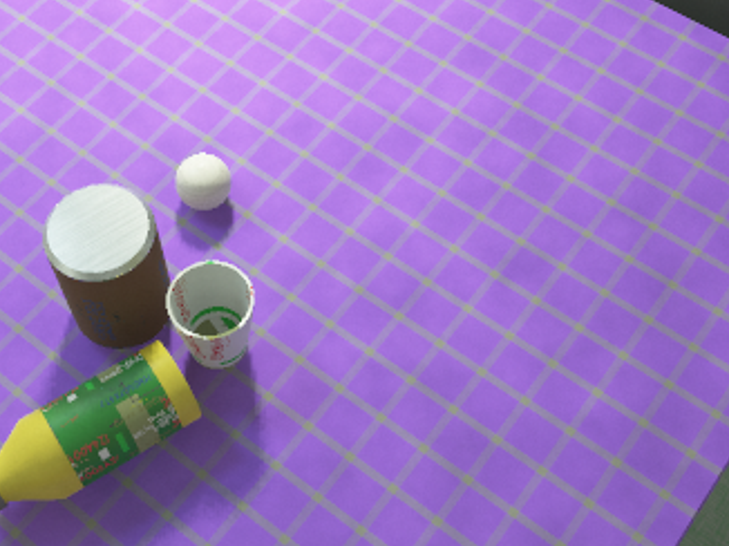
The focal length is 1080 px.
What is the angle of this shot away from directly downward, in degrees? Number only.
29
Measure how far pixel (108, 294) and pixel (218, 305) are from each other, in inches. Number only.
3.8
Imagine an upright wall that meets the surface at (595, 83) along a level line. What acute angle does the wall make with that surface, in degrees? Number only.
90
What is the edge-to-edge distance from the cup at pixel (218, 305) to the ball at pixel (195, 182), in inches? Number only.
3.1
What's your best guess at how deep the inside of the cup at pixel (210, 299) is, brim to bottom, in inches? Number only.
2.5
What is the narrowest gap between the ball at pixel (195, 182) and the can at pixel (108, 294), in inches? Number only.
2.0
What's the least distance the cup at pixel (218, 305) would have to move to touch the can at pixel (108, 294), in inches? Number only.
0.4
